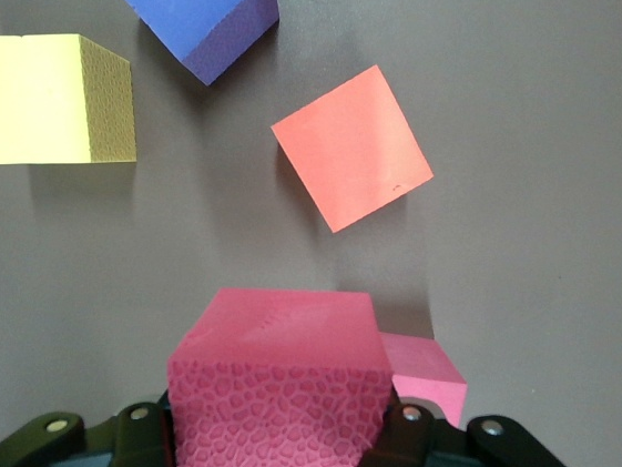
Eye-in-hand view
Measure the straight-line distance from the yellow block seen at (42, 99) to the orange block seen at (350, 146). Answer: Roughly 15.0 cm.
